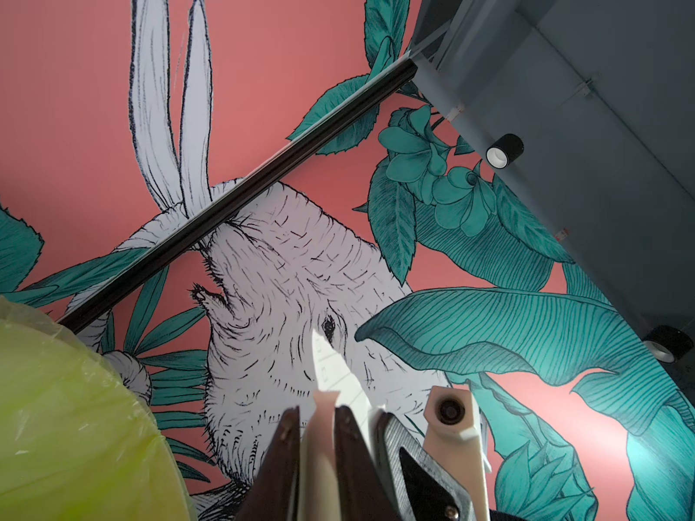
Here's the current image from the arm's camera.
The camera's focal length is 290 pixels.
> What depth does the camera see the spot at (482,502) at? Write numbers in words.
Twenty-one centimetres.
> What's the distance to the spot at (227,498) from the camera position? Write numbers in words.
Fifty-three centimetres.
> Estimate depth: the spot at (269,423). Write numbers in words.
Fifty-six centimetres.
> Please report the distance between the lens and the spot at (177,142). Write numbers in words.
Thirty-nine centimetres.
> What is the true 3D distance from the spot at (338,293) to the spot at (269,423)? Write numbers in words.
Twenty-seven centimetres.
